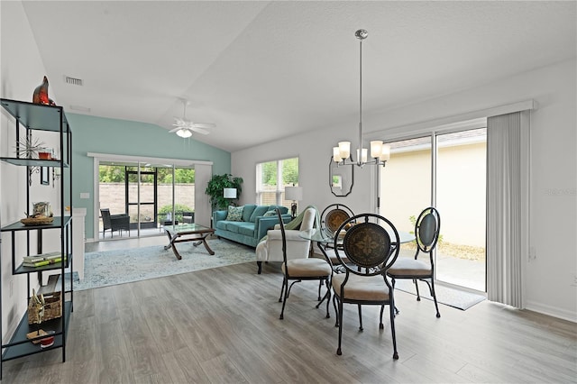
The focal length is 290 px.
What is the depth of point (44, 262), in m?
2.217
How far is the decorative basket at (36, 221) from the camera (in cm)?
216.2
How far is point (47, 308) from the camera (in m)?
2.420
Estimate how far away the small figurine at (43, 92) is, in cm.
225.8
